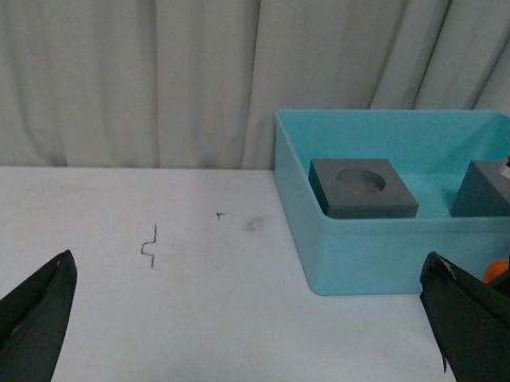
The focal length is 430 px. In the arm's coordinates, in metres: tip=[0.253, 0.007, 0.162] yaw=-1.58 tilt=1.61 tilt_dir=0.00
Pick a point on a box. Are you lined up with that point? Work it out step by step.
Box: pixel (361, 257)
Where the gripper would land if lowered straight down: below the image
Gap right in the image: about 0.145 m
Gap up in the image: about 0.226 m
Image right, in the arm's axes = (cos(yaw), sin(yaw)) = (cos(-1.58), sin(-1.58)) = (-0.009, -1.000)
Image up, in the arm's axes = (-sin(yaw), cos(yaw)) = (1.000, -0.009)
Move = gap right * image right + gap up * image up = 0.145 * (-0.009, -1.000) + 0.226 * (1.000, -0.009) = (0.225, -0.147) m
New position = tip + move = (0.253, 0.007) + (0.225, -0.147) = (0.478, -0.140) m
Distance to move = sqrt(0.225^2 + (-0.147)^2) = 0.269 m
Lined up (within 0.02 m)? 0.269 >= 0.02, so no
